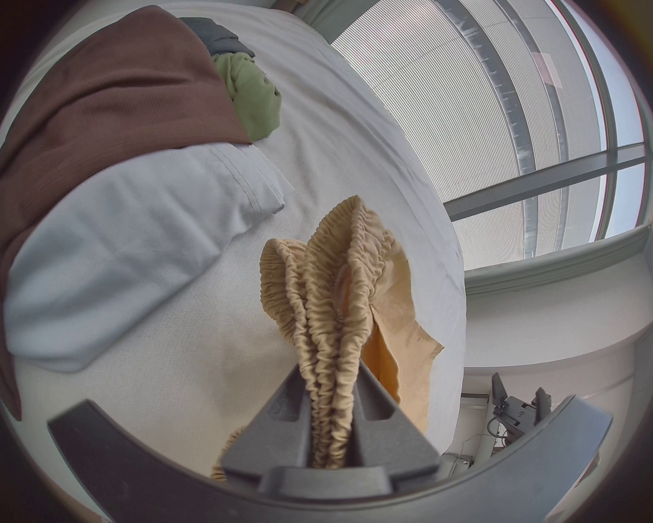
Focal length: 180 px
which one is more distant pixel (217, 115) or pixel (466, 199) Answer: Probably pixel (466, 199).
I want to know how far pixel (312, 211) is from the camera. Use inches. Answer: 8.2 inches.
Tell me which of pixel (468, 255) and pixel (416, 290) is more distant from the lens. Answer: Pixel (468, 255), I'd say.
